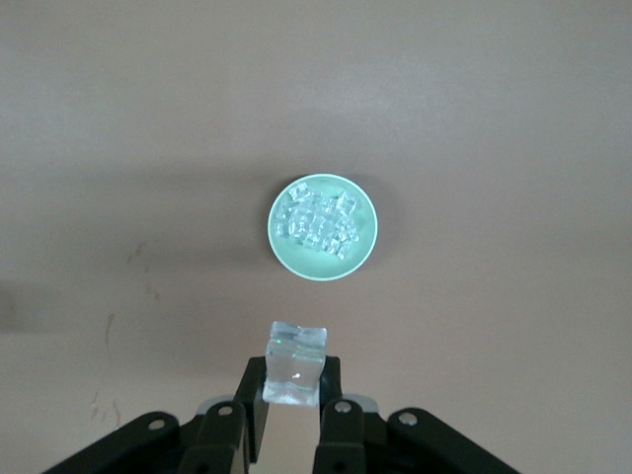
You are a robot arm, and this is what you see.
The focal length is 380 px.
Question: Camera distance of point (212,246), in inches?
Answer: 20.7 in.

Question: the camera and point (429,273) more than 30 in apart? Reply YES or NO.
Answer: NO.

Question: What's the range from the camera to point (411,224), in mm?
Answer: 522 mm.

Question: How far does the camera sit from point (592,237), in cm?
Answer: 53.0 cm.

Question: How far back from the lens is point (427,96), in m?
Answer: 0.478 m.

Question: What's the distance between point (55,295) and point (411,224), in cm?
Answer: 51.5 cm.

